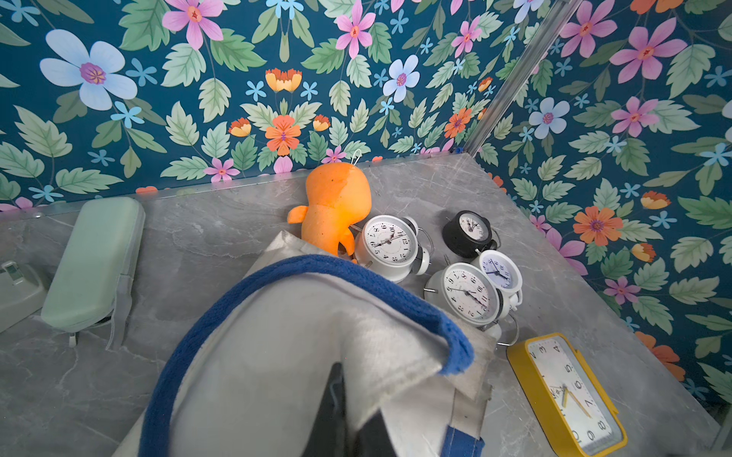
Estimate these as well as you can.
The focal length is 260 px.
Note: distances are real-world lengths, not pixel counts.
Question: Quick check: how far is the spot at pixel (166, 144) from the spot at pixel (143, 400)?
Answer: From the spot at pixel (166, 144) to the spot at pixel (143, 400) it is 350 millimeters.

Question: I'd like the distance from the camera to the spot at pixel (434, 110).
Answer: From where the picture was taken, the spot at pixel (434, 110) is about 620 millimeters away.

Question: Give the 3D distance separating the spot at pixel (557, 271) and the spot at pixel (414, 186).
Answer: The Euclidean distance from the spot at pixel (557, 271) to the spot at pixel (414, 186) measures 363 millimeters.

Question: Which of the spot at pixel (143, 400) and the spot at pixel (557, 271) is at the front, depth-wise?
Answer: Weighing the spot at pixel (143, 400) against the spot at pixel (557, 271) for camera distance, the nearer is the spot at pixel (143, 400).

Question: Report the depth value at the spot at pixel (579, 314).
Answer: Judging by eye, the spot at pixel (579, 314) is 507 millimeters from the camera.

